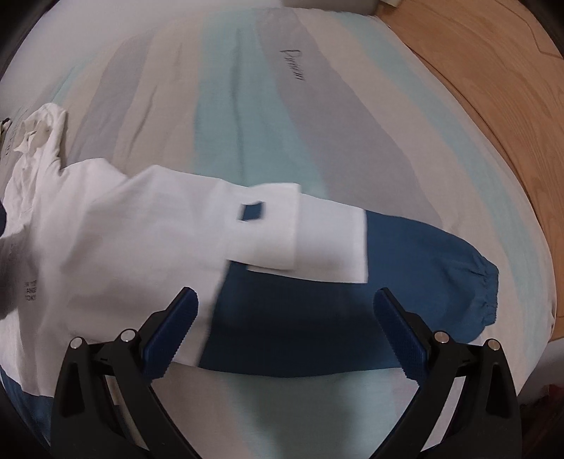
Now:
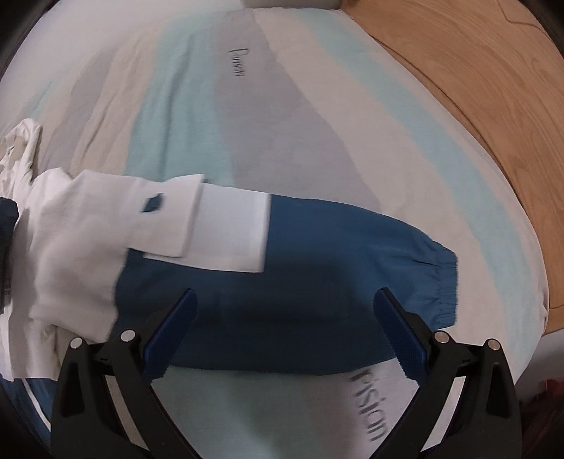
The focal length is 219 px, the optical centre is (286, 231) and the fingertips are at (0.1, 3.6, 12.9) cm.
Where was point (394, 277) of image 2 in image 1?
[459, 286]
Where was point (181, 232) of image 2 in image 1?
[289, 244]
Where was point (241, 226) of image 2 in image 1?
[343, 240]
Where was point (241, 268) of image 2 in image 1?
[347, 279]
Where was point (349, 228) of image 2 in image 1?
[428, 244]
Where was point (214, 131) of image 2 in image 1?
[292, 137]
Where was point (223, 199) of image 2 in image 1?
[323, 211]
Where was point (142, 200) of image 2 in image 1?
[235, 206]
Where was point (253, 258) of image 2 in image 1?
[358, 270]
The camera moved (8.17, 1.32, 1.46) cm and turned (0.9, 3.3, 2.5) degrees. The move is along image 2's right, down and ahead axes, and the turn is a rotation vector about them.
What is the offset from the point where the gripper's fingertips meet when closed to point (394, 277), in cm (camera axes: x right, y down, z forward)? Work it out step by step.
Same point in image 1: (459, 286)
Lens distortion: too large to triangulate
Estimated depth ≈ 16.9 cm
Right of the camera ≈ 9.3 cm
Down from the camera ≈ 4.0 cm
From the fingertips = (right, down, depth) - fingertips = (9.3, 4.0, 16.9) - (0.1, 3.6, 12.9) = (9.2, 0.4, 4.0) cm
Would closing now pinch that exact spot? no
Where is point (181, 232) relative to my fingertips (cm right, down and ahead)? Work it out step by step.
Same point in image 1: (289, 244)
Lens distortion: too large to triangulate
Estimated depth ≈ 17.3 cm
Right of the camera ≈ -9.1 cm
Down from the camera ≈ 0.1 cm
From the fingertips = (right, down, depth) - fingertips = (-9.1, 0.1, 17.3) - (0.1, 3.6, 12.9) = (-9.2, -3.5, 4.4) cm
Would closing now pinch that exact spot? no
